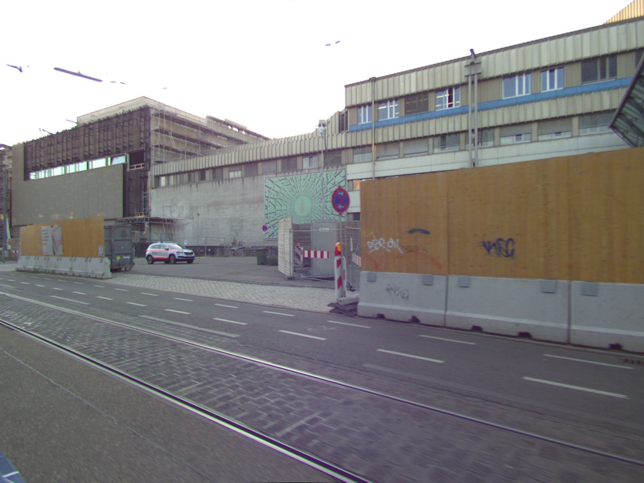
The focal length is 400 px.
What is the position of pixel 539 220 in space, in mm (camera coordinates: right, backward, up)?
(3683, -7103, 347)

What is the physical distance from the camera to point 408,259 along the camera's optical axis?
8594 millimetres

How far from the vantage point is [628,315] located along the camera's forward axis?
6.35 metres

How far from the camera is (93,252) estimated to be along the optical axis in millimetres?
19575

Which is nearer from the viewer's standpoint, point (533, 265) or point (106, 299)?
point (533, 265)

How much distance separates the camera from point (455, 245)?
26.2ft

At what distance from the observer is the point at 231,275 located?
19439mm

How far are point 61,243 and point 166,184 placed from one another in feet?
95.3

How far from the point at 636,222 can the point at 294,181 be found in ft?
116

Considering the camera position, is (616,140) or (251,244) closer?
(616,140)

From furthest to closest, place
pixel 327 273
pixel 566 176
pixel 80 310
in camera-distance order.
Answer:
pixel 327 273 → pixel 80 310 → pixel 566 176

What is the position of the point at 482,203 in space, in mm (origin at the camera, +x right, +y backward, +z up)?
(2947, -7626, 690)

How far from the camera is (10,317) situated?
848 centimetres

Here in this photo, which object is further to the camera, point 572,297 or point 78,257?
point 78,257

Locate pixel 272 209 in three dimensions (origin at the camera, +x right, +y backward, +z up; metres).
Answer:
(-5.18, -41.45, 3.21)

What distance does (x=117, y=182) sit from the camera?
53.4 m

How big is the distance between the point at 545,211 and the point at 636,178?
4.04ft

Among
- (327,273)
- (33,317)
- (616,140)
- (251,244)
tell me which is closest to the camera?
(33,317)

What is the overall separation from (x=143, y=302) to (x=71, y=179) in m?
59.1

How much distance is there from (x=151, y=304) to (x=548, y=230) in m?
9.52

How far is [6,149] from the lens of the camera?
68.4 metres

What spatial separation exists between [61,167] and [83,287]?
57.4 meters

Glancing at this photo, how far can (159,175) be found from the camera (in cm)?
4986
